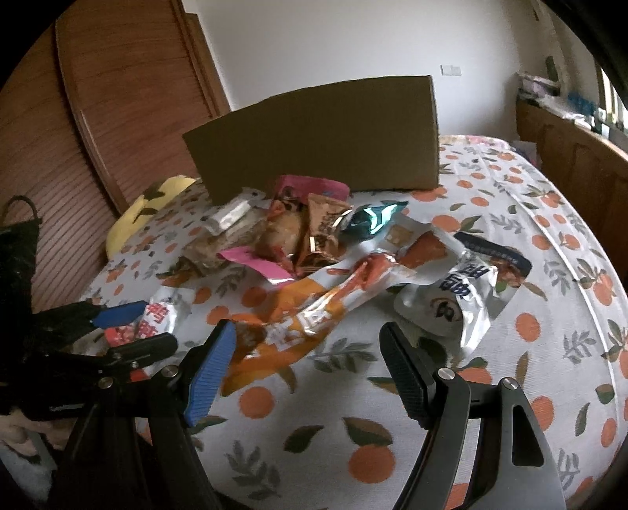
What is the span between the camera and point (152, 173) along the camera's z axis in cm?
75.5

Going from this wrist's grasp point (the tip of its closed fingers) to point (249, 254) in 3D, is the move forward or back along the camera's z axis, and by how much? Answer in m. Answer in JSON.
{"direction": "forward", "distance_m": 0.051}

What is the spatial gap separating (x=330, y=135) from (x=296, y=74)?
1.945 meters

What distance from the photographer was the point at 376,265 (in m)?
0.146

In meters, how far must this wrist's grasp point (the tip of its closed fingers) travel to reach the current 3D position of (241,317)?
0.054

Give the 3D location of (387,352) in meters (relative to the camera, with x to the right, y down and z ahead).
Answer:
(0.036, 0.042, 0.100)

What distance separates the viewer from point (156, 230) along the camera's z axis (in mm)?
353

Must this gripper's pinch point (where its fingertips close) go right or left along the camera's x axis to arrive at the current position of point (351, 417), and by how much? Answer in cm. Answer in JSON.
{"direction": "right", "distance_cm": 2.0}

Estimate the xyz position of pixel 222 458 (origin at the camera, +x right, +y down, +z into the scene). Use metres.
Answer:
(-0.045, 0.105, 0.090)

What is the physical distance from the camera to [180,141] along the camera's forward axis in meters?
0.867

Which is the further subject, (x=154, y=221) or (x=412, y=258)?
(x=154, y=221)

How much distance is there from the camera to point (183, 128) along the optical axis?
2.860 feet

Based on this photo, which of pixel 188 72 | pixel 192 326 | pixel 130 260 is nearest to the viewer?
pixel 192 326

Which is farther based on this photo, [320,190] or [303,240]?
[320,190]

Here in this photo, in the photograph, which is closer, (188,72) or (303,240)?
(303,240)

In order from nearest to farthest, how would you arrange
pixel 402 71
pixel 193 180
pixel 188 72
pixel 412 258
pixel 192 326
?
pixel 412 258
pixel 192 326
pixel 193 180
pixel 188 72
pixel 402 71

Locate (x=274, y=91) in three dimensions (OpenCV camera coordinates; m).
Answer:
(-0.285, -1.451, 1.713)

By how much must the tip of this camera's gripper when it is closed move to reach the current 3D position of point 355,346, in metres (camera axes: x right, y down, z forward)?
(0.026, 0.013, 0.001)

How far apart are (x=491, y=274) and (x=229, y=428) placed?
0.582 ft

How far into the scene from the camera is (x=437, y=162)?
207 mm

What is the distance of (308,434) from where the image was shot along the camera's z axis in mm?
97

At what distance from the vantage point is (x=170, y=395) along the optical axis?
5.9cm

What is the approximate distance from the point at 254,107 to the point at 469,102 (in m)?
2.066

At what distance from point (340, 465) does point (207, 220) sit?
0.757 ft

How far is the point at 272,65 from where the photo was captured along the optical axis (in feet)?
5.021

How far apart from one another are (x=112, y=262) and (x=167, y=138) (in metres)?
0.744
